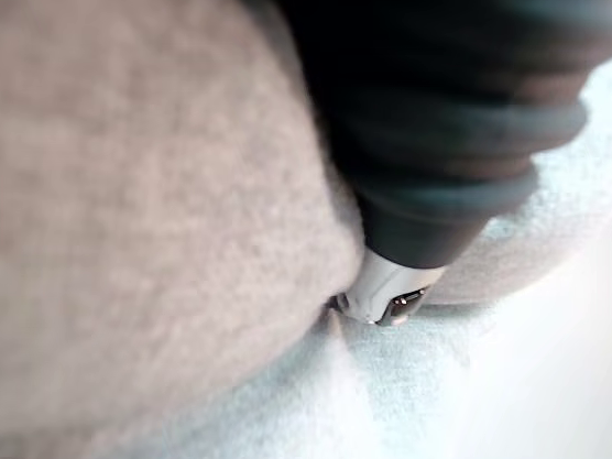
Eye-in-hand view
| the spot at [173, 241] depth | 4.8 cm |
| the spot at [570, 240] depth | 8.3 cm |
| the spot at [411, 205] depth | 6.0 cm |
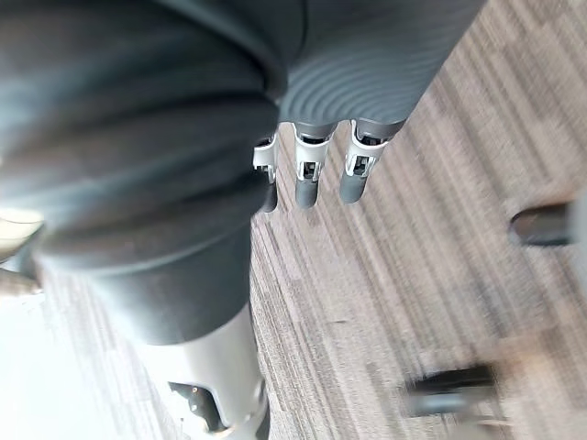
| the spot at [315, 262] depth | 65.6 cm |
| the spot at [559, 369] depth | 44.4 cm |
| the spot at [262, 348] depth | 74.6 cm |
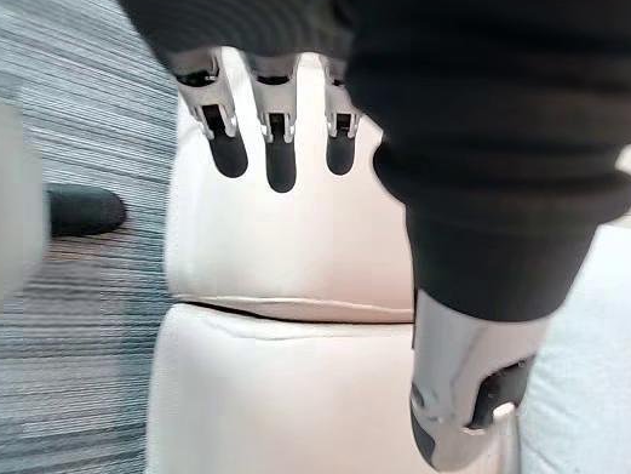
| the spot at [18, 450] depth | 46.8 cm |
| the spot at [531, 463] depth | 36.2 cm |
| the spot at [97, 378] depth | 52.1 cm |
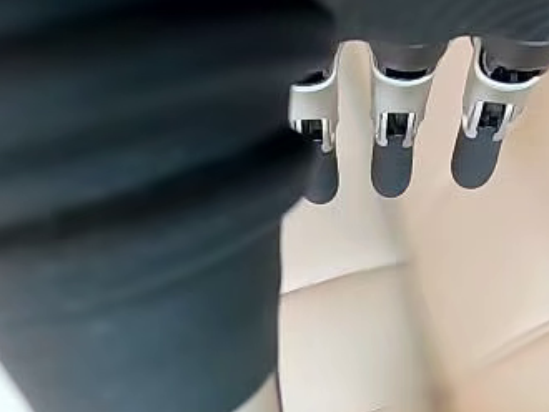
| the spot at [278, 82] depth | 6.2 cm |
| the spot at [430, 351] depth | 77.1 cm |
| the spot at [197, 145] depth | 5.8 cm |
